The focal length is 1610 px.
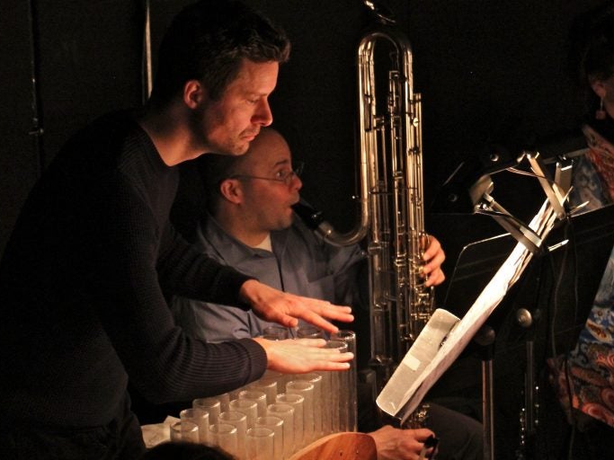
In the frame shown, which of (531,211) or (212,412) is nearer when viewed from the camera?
(212,412)

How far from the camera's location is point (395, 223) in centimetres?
591

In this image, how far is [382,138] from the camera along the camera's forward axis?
593 cm

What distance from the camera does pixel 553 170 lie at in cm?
421

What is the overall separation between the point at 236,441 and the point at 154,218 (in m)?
0.55

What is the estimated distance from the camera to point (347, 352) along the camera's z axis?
3.91 metres

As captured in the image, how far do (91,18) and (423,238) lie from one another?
145 centimetres

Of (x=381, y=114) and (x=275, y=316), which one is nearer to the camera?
(x=275, y=316)

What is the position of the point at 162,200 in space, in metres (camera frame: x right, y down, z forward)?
(-0.35, -0.07, 3.85)

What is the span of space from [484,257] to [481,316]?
1.62ft

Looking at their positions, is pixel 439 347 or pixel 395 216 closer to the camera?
pixel 439 347

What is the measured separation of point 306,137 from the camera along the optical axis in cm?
698

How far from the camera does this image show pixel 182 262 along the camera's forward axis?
4.40m

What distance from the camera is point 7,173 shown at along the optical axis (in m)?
5.68

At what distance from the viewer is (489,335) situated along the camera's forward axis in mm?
4083

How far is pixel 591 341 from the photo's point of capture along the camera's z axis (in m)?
5.67

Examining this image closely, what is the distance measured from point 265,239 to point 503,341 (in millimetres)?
2075

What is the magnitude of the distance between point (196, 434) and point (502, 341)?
1035 millimetres

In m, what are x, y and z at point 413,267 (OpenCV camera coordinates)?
(0.39, 0.13, 5.79)

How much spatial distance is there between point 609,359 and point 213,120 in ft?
7.79

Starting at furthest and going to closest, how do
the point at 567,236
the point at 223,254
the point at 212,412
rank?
the point at 223,254 > the point at 567,236 > the point at 212,412

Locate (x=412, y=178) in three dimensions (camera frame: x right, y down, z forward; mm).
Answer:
(381, -187, 5821)

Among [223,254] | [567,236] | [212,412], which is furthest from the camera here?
[223,254]
